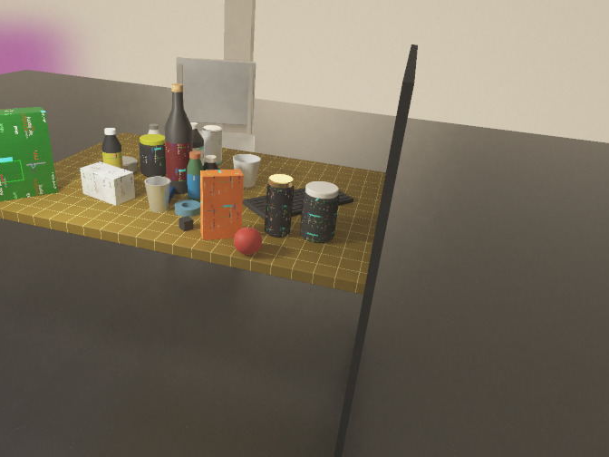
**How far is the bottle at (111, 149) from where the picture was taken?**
1.31 m

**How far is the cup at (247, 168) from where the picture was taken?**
1.39 m

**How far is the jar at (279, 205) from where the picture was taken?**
1.11 m

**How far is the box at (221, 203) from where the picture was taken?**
1.08 m

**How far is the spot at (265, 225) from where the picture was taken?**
1.16 m

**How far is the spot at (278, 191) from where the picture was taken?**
1.10 m

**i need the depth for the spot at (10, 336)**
1.67 m

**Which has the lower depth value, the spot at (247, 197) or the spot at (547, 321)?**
the spot at (247, 197)

